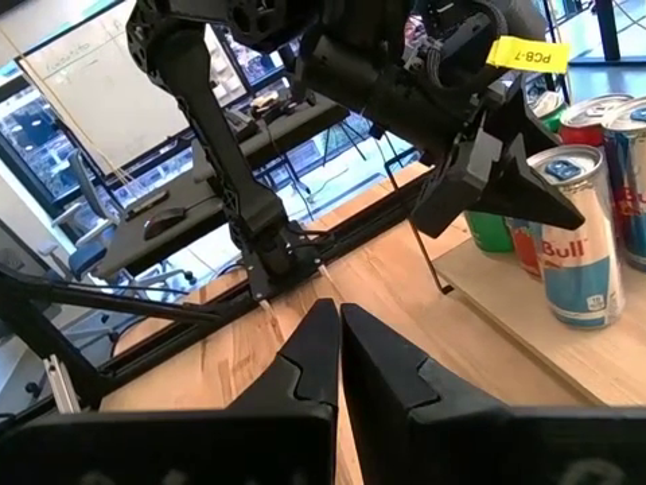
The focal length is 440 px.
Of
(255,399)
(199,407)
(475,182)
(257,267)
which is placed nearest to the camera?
(255,399)

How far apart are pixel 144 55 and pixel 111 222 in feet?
8.16

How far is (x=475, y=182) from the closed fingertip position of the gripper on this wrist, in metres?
0.16

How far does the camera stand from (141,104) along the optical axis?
3039mm

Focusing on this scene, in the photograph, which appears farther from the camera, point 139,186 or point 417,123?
point 139,186

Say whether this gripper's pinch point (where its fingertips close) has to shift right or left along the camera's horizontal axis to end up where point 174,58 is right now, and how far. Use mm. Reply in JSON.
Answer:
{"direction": "left", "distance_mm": 176}

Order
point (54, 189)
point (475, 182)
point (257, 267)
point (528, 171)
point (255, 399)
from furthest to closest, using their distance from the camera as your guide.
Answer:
point (54, 189)
point (257, 267)
point (528, 171)
point (475, 182)
point (255, 399)

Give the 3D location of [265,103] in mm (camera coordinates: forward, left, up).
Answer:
(1268, 168, 407)

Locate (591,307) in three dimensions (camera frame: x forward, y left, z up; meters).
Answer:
(0.340, -0.205, -0.050)

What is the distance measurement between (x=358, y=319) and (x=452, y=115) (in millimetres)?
235

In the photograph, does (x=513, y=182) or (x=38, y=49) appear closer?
(x=513, y=182)

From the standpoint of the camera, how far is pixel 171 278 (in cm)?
307.0

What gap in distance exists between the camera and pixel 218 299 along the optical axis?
0.75 meters

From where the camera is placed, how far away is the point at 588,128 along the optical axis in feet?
1.19

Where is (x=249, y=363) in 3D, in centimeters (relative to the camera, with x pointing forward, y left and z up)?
(59.2, 10.0, -16.5)

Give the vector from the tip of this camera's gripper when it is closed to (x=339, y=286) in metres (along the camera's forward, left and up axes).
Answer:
(0.537, -0.018, -0.046)

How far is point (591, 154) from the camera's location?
0.31 metres

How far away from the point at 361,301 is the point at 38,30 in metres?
3.43

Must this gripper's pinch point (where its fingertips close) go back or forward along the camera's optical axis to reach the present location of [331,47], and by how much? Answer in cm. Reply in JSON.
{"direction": "forward", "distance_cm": 16.6}

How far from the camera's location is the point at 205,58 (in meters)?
0.52

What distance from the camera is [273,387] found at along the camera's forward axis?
0.06m

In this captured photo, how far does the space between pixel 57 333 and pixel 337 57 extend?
0.61 m

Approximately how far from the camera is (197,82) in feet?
1.71

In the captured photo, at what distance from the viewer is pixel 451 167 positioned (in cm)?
25.2

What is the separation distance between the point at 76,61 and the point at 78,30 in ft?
0.65

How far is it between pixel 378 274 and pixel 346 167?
2937mm

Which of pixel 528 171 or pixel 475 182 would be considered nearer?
pixel 475 182
